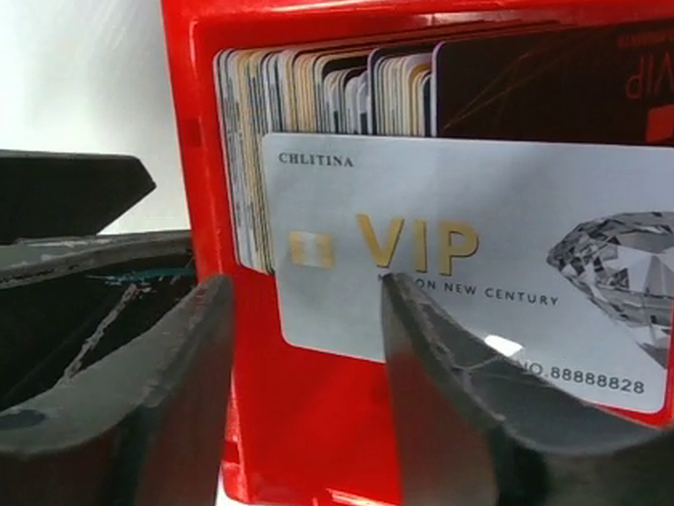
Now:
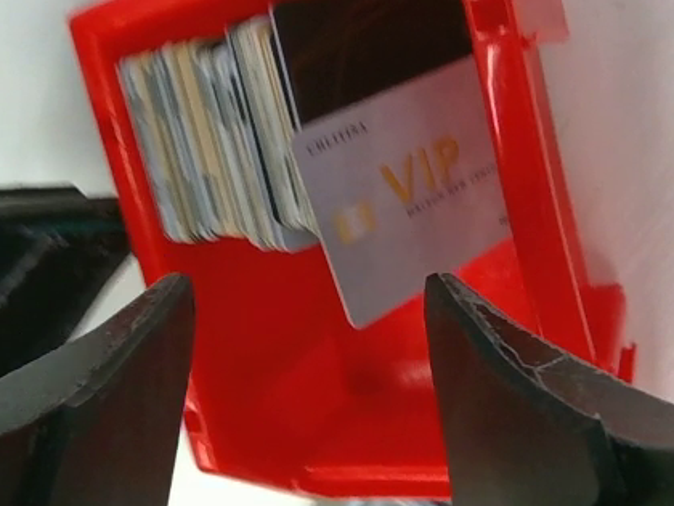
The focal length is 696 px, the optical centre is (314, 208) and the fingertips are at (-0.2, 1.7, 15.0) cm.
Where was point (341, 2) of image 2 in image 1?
[517, 53]
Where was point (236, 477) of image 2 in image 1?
[262, 501]
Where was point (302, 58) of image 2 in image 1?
[459, 117]
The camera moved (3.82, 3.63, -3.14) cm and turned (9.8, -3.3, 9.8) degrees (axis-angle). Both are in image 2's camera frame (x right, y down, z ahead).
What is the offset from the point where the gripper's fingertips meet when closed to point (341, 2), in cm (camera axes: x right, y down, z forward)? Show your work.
Match in image 1: (517, 53)
Lens distortion: small
Corrected for the turn = (517, 53) rotated by (-9.8, 3.3, -9.8) degrees = (536, 137)
Shift in x = 536 - 341 = 195 px
Pixels from centre = 536 - 314 = 222 px
Depth = (focal length * move right - pixels from centre * move ahead) / shift = (696 * 3.82 - 222 * (-3.14)) / 195 = (2658.72 - (-697.08)) / 195 = 3355.8 / 195 = 17.2 cm
Right of the camera = (x - centre x) * depth / focal length = (341 - 314) * 17.2 / 696 = 0.7 cm
Down from the camera = (y - centre y) * depth / focal length = (2 - 208) * 17.2 / 696 = -5.1 cm
From the fingertips = (right, down, depth) - fingertips = (0.7, -5.1, 17.2) - (-0.2, 1.7, 15.0) = (0.9, -6.8, 2.2) cm
Between the fingers? no
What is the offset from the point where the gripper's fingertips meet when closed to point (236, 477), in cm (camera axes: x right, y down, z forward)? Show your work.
Match in image 1: (262, 501)
Lens distortion: small
Corrected for the turn = (262, 501) rotated by (-9.8, 3.3, -9.8) degrees = (365, 655)
Shift in y = 655 - 477 = 178 px
Pixels from centre = 655 - 208 = 447 px
Depth = (focal length * move down - pixels from centre * move ahead) / shift = (696 * 3.63 - 447 * (-3.14)) / 178 = (2526.48 - (-1403.58)) / 178 = 3930.06 / 178 = 22.1 cm
Right of the camera = (x - centre x) * depth / focal length = (236 - 314) * 22.1 / 696 = -2.5 cm
Down from the camera = (y - centre y) * depth / focal length = (477 - 208) * 22.1 / 696 = 8.5 cm
From the fingertips = (right, down, depth) - fingertips = (-2.5, 8.5, 22.1) - (-0.2, 1.7, 15.0) = (-2.3, 6.8, 7.1) cm
Between the fingers? no
